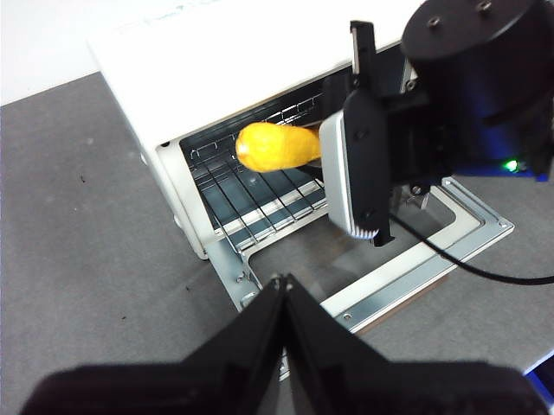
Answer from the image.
In this wrist-cam shot, is the cream-white oven at pixel 190,60 right of the fingers? Answer: Nope
Give the sideways, vertical and forward/back distances from the fingertips to the yellow-orange corn at pixel 273,147. Measure in inches. Answer in a sentence. Answer: Go 0.4 in to the left, 0.3 in up and 7.8 in forward.
Please tell me the depth of the cream-white oven at pixel 190,60 as seen from the camera. Measure in inches. Tell me briefly. Answer: Estimated at 14.2 in.
Homework: given the wrist camera view, must the robot's hand move up or down to point directly at the cream-white oven at pixel 190,60? Answer in a sentence. Answer: Move the hand up.
